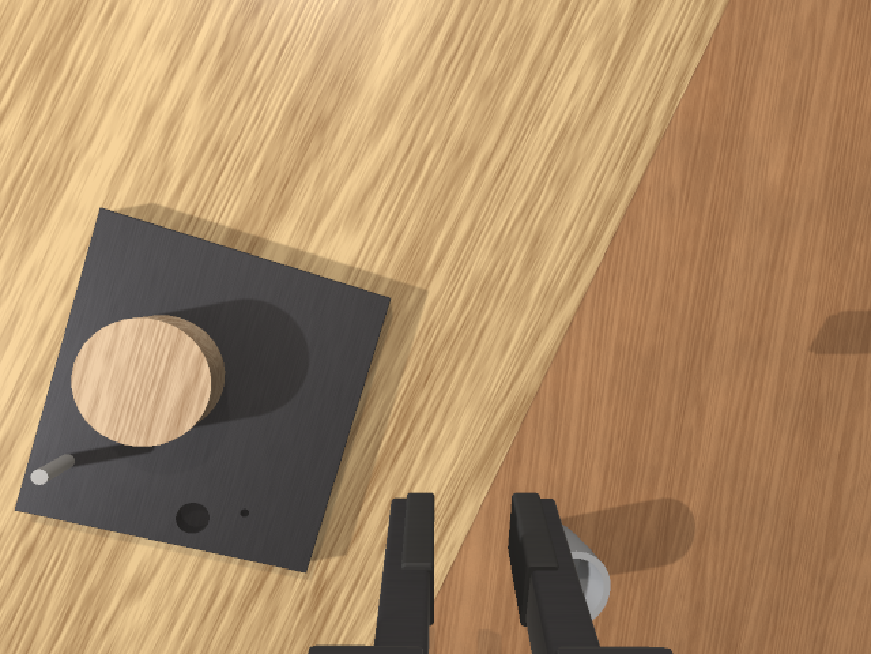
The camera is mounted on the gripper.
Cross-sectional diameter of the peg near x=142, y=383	5.3 cm
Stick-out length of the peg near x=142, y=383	2.0 cm
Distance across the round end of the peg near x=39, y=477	0.6 cm
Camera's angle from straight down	9°
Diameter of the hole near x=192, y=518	1.5 cm
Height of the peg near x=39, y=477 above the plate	1.8 cm
